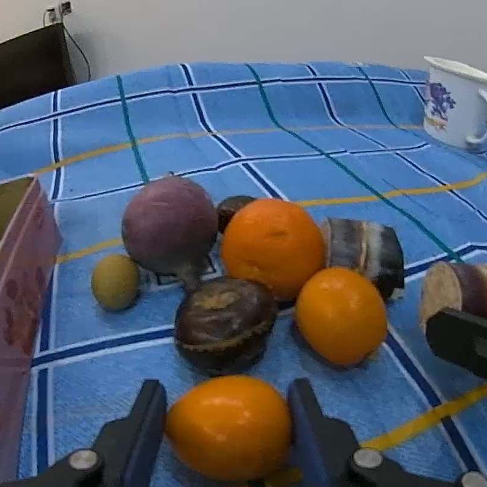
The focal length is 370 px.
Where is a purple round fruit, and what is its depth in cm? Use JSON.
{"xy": [171, 231], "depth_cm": 16.6}
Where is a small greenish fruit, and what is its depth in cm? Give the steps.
Position in the image: (115, 282)
Opposite edges: (115, 254), (115, 312)
Size in pixels = 312 - 254 = 58 px
Real size ≈ 2.9 cm
Depth = focal length * real size / size in pixels = 370 * 2.9 / 58 = 18.5 cm
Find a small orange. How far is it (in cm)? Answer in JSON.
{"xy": [228, 436], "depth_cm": 10.0}
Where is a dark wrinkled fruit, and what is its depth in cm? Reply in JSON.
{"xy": [225, 324], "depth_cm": 13.9}
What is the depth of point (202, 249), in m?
0.176
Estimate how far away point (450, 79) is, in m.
0.300
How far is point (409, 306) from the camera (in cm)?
16.9
